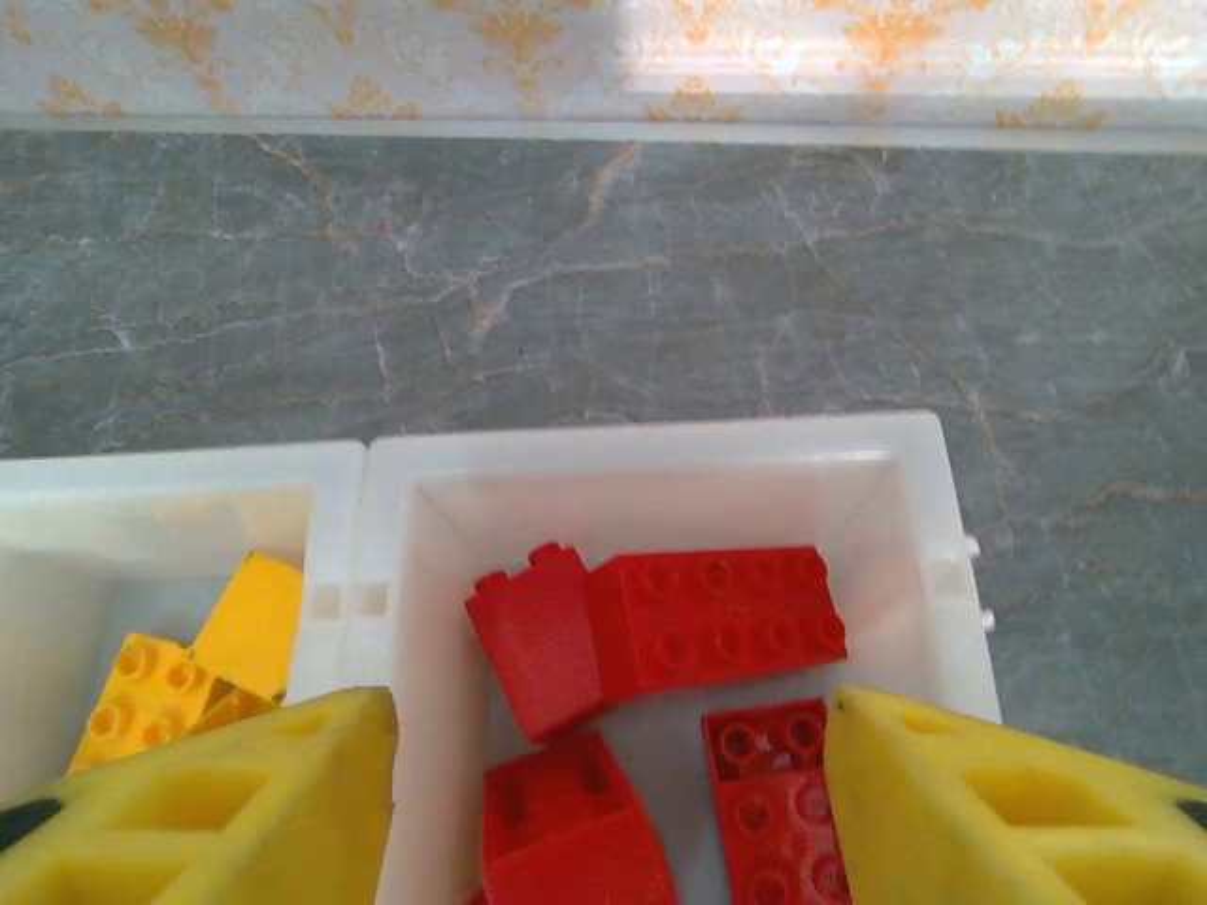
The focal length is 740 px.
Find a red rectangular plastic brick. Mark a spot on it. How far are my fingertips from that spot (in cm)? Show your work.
Where the fingertips would meet: pixel (614, 723), depth ≈ 9.3 cm
Red rectangular plastic brick: pixel (681, 621), depth ≈ 17.1 cm
Forward = object depth − fingertip depth = 17.1 − 9.3 = 7.8 cm
Right of the fingertips ≈ 1.6 cm
Down from the fingertips ≈ 0.5 cm
Straight-line distance = √(forward² + right² + down²) = √(7.8² + 1.6² + 0.5²) = 8.0 cm
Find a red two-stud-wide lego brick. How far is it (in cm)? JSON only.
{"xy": [568, 830], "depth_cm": 14.1}
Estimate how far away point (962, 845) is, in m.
0.06
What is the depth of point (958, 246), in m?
0.26
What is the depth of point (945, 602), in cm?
13.7
